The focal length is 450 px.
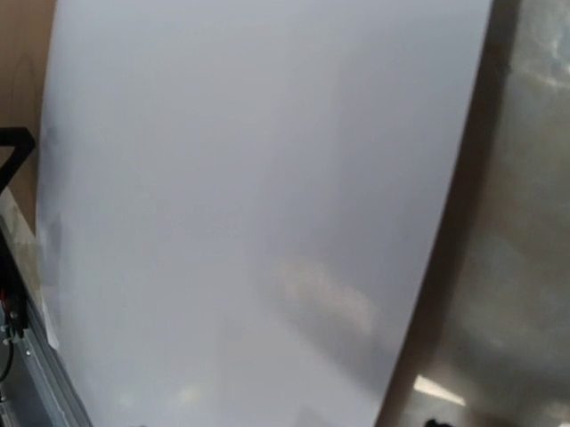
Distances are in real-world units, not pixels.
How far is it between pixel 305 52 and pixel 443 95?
45 millimetres

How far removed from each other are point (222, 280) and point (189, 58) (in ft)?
0.274

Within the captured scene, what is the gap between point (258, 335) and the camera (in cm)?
15.1

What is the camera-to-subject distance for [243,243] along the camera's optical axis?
152 millimetres

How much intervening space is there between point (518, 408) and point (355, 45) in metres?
0.093

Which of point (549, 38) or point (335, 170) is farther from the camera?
point (335, 170)

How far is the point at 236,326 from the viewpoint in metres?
0.160

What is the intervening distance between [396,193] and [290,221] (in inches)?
1.51

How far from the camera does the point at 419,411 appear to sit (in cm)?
10.6

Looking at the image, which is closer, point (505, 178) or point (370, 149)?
point (505, 178)

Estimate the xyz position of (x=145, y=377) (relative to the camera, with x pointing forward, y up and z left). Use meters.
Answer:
(0.227, -0.087, 0.071)

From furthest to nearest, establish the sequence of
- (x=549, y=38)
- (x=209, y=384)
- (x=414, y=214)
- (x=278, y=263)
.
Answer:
(x=209, y=384), (x=278, y=263), (x=414, y=214), (x=549, y=38)

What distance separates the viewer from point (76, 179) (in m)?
0.271

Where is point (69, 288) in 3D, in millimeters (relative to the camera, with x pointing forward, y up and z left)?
(310, -54, 154)

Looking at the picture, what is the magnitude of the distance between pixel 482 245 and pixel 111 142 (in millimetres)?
190

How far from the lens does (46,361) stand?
414 millimetres

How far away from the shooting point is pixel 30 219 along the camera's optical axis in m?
0.378

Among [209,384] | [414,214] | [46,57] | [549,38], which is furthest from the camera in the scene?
[46,57]

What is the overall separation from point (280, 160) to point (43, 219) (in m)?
0.285

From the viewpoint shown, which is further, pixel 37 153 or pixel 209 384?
pixel 37 153

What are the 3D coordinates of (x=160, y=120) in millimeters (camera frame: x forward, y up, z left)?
(184, 39, 50)

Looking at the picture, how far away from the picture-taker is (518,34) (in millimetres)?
80

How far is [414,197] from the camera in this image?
0.101 meters
